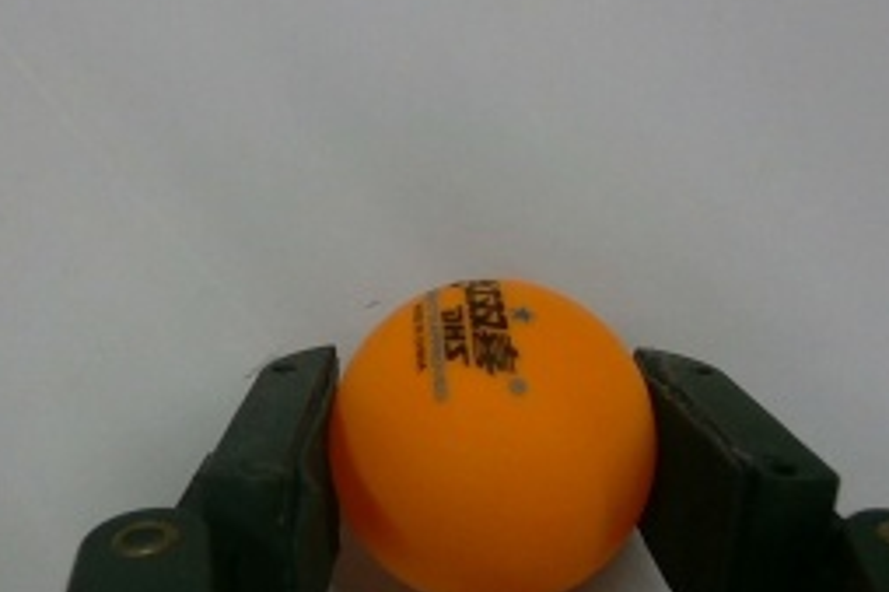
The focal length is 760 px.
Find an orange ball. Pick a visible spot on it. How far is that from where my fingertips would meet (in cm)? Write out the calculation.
Where the fingertips would meet: at (482, 407), depth ≈ 11.2 cm
Orange ball: at (491, 425), depth ≈ 6.4 cm
Forward = object depth - fingertip depth = 6.4 - 11.2 = -4.8 cm
Right of the fingertips ≈ -0.3 cm
Down from the fingertips ≈ -0.1 cm
Straight-line distance = √(forward² + right² + down²) = √((-4.8)² + (-0.3)² + (-0.1)²) = 4.8 cm
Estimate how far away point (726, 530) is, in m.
0.069
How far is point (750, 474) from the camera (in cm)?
6.7
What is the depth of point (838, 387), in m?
0.122
